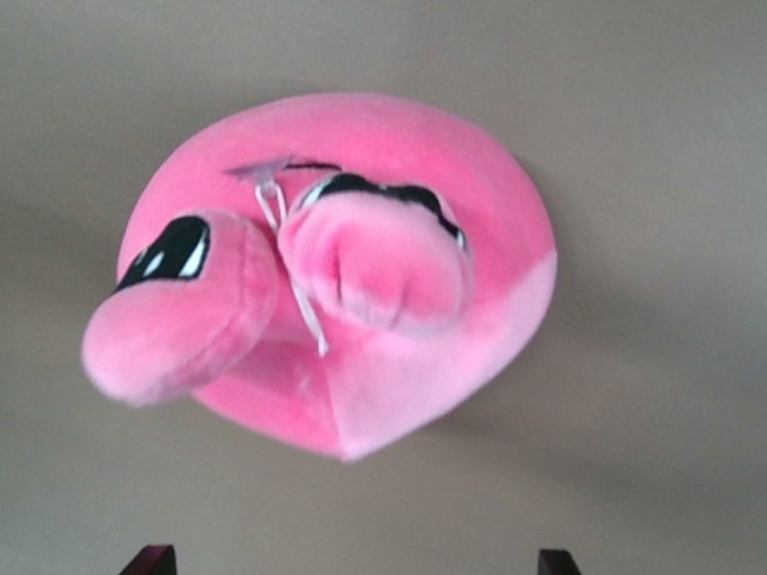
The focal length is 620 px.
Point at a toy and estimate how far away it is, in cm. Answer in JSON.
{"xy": [335, 266], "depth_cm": 15.5}
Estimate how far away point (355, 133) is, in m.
0.208
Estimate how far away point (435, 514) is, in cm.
39.0
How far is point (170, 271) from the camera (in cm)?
16.0
